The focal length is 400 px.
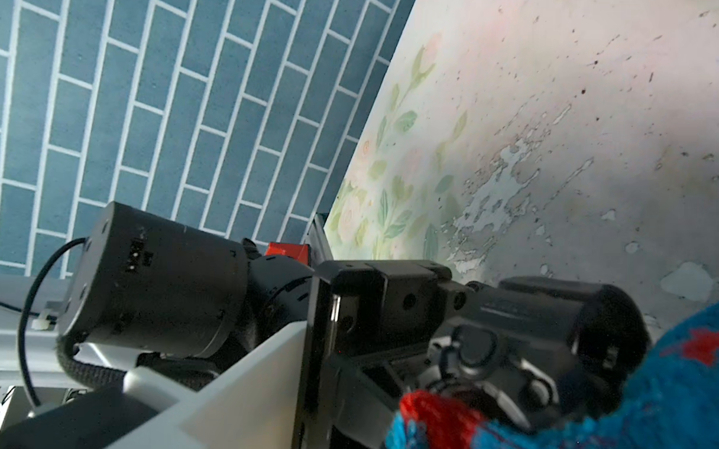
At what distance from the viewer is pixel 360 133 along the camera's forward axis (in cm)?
67.1

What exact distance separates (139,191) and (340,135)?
310mm

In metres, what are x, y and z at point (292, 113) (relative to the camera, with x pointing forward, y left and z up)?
(0.632, 0.100, 0.160)

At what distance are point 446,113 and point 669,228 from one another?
0.824 ft

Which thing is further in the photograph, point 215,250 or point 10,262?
point 10,262

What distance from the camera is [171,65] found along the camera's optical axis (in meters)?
0.562

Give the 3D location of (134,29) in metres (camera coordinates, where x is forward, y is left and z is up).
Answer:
(0.533, 0.279, 0.228)

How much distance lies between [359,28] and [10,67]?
0.432 meters

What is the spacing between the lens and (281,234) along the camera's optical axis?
722 millimetres

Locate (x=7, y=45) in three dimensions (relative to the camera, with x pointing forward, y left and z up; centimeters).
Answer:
(51.1, 40.6, 19.5)

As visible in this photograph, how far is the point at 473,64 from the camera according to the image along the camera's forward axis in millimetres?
378

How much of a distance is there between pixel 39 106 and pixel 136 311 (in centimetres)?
50.7

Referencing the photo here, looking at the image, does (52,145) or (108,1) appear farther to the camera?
(52,145)

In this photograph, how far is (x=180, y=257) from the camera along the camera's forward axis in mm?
183

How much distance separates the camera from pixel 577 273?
228 mm

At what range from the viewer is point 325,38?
1.951ft

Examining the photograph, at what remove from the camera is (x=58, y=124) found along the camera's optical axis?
560mm

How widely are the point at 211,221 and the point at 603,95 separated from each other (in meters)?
0.593

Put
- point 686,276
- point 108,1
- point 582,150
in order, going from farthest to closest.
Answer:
point 108,1, point 582,150, point 686,276

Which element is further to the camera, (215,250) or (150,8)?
(150,8)

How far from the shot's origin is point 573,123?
0.254 meters

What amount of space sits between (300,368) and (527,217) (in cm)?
19.7

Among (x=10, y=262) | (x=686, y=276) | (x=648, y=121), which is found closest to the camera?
(x=686, y=276)
